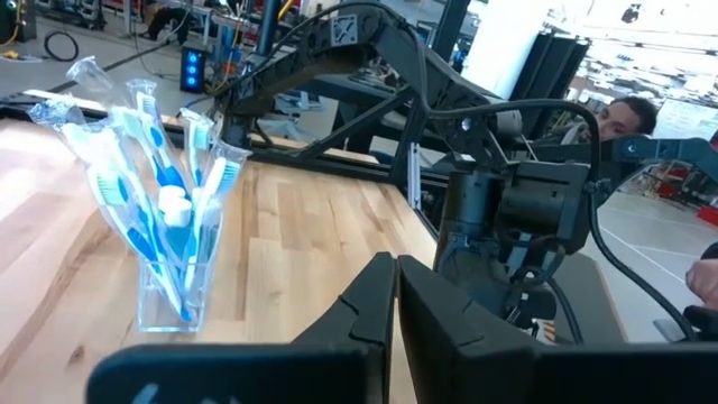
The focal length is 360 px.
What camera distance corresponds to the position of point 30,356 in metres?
0.279

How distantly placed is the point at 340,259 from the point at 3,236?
1.218ft

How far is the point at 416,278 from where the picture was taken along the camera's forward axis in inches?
3.47

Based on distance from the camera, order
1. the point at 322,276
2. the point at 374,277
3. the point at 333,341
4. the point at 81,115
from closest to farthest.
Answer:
the point at 333,341
the point at 374,277
the point at 81,115
the point at 322,276

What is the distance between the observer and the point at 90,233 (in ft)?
1.352

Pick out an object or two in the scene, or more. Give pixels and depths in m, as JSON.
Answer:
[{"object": "table", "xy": [303, 236], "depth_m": 0.538}]

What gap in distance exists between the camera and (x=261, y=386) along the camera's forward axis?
36 millimetres

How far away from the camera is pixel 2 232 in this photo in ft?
1.235

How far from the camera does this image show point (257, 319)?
37.6 centimetres

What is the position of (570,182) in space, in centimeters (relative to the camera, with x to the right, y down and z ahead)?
(16.0, -1.8, 27.8)

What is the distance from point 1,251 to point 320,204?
40.1 cm

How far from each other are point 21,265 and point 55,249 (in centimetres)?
3.2

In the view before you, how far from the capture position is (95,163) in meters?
0.235

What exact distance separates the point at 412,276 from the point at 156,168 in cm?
35.0

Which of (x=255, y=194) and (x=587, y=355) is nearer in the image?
(x=587, y=355)

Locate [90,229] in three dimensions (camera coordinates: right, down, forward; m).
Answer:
(-0.316, 0.027, 0.418)

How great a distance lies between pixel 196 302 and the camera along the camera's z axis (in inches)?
13.35
